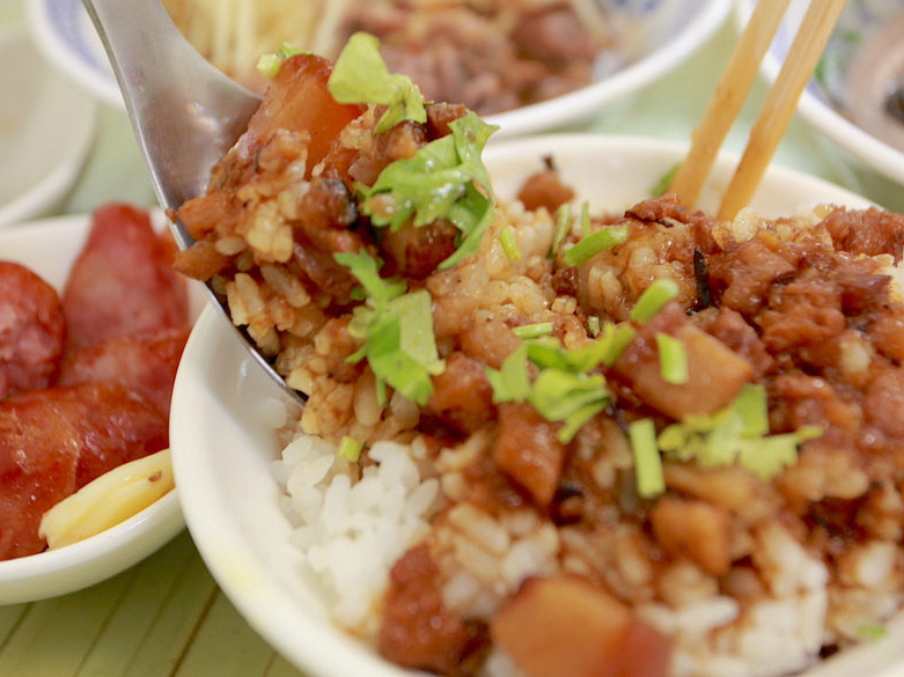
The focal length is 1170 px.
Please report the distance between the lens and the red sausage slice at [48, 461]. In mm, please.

The scene depth at the red sausage slice at [48, 461] is 208 mm.

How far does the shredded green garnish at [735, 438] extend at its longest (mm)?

The real-world length of the shredded green garnish at [735, 438] comes to approximately 22 mm.

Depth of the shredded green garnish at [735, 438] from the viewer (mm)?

The shredded green garnish at [735, 438] appears at a camera distance of 156 mm.

